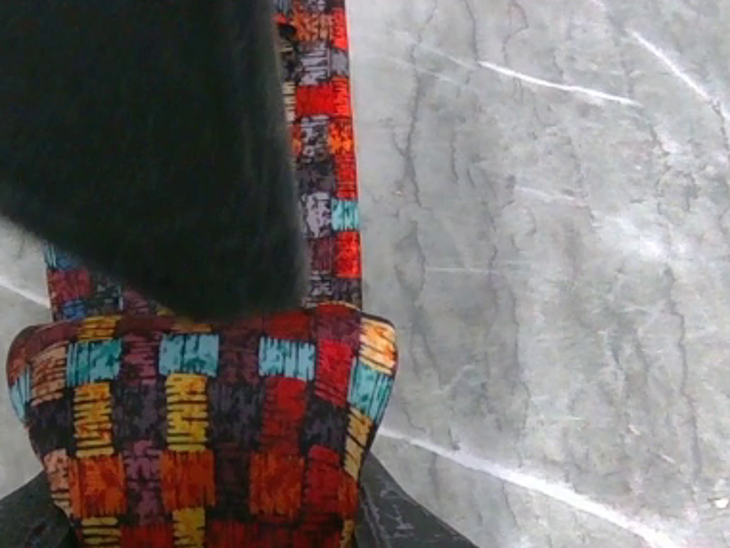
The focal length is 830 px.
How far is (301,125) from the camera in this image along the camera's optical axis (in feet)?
0.52

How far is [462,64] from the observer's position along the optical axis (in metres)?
0.17

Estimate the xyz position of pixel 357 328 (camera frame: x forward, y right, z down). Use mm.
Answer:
(112, -1, 7)

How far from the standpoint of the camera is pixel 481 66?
0.566 feet

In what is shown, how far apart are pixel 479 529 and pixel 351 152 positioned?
7.4 centimetres

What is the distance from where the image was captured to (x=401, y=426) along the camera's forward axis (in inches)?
6.08

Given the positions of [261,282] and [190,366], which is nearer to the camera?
[261,282]

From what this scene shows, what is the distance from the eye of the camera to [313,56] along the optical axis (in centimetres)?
16.2

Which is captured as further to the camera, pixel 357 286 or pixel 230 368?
pixel 357 286

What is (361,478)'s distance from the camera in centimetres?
11.1

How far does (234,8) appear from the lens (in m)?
0.06

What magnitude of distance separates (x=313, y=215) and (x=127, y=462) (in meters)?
0.07

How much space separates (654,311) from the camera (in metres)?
0.16

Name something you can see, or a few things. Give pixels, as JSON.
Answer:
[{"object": "tie roll", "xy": [196, 426]}]

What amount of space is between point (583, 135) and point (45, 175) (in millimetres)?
128

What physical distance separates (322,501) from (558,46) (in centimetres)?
11.1

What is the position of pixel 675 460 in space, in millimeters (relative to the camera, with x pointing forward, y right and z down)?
(157, 57, 35)

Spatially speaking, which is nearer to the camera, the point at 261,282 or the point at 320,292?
the point at 261,282
